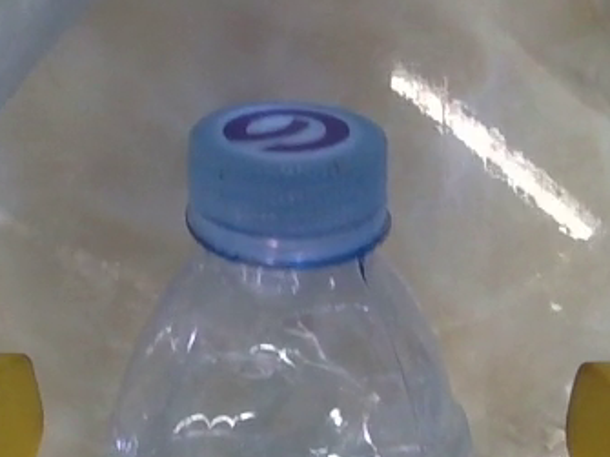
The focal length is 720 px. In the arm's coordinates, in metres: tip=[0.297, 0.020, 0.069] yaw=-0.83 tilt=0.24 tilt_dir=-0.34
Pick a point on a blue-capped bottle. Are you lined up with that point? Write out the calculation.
Blue-capped bottle: at (288, 428)
Spot straight below the gripper: (259, 249)
Gap right in the picture ≈ 0.006 m
Gap up in the picture ≈ -0.044 m
Picture right, in the arm's axes = (cos(yaw), sin(yaw)) = (cos(-0.83), sin(-0.83)) = (0.675, -0.738)
Picture up, in the arm's axes = (-sin(yaw), cos(yaw)) = (0.738, 0.675)
Move = gap right * picture right + gap up * picture up = 0.006 * (0.675, -0.738) + (-0.044) * (0.738, 0.675) = (-0.028, -0.034) m
Goal = tip + move = (0.297, 0.020) + (-0.028, -0.034) = (0.269, -0.014) m
Distance to move = sqrt((-0.028)^2 + (-0.034)^2) = 0.044 m
Lined up (within 0.02 m)? 0.044 >= 0.02, so no
